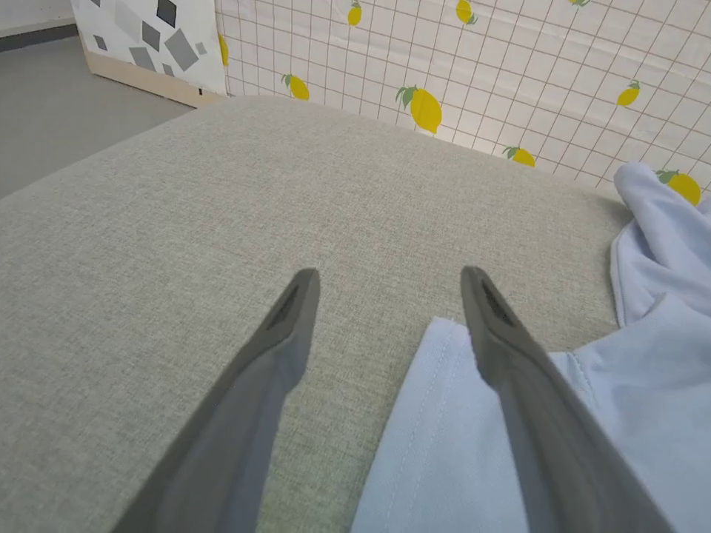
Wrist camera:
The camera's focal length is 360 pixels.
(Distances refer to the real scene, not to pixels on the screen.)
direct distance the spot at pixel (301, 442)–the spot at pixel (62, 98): 1417 millimeters.
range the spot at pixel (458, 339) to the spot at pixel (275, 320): 108 millimeters.
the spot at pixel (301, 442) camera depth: 144 millimeters.
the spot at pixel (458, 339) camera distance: 172 millimeters.
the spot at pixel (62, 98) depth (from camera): 1099 millimeters.
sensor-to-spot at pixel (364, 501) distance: 132 millimeters.
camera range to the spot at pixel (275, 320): 91 millimeters.
